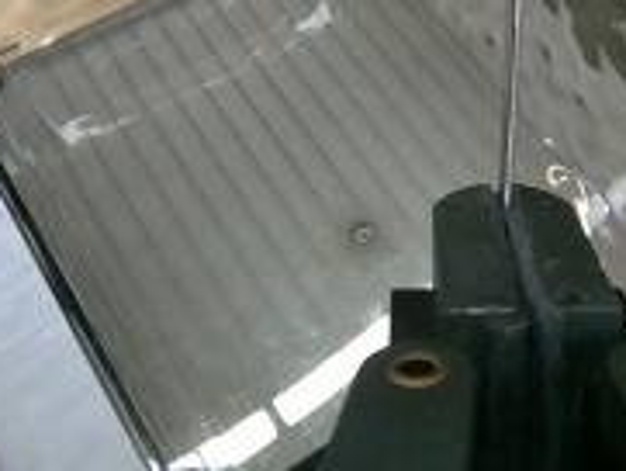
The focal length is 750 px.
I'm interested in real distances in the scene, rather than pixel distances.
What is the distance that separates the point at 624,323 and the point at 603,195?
170 millimetres

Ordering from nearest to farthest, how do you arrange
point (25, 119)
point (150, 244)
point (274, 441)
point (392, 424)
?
point (392, 424) → point (274, 441) → point (150, 244) → point (25, 119)

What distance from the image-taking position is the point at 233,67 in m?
0.271

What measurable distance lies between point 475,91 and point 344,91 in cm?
4.7

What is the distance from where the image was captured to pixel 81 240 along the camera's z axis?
245 mm

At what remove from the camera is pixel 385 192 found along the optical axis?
0.810 feet

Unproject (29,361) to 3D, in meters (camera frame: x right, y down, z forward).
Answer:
(-0.080, 0.036, 0.233)

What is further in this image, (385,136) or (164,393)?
(385,136)

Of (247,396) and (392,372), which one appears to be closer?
(392,372)

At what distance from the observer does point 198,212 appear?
24.8cm

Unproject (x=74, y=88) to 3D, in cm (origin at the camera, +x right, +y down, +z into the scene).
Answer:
(-8.0, -5.1, 27.0)

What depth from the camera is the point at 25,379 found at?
231 millimetres

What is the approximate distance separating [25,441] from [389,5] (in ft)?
0.613

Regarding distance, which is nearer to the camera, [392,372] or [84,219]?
[392,372]

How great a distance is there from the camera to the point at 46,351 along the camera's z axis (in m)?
0.234

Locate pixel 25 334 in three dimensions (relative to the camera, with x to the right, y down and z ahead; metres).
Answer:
(-0.082, 0.028, 0.237)

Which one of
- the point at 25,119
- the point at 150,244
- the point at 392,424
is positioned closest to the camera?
the point at 392,424

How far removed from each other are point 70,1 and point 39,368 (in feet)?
0.420

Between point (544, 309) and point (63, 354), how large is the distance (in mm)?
183

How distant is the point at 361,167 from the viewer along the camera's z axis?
251 mm

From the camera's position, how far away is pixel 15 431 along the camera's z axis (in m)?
0.225

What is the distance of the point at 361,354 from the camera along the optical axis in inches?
8.87

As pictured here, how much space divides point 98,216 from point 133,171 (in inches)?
0.72
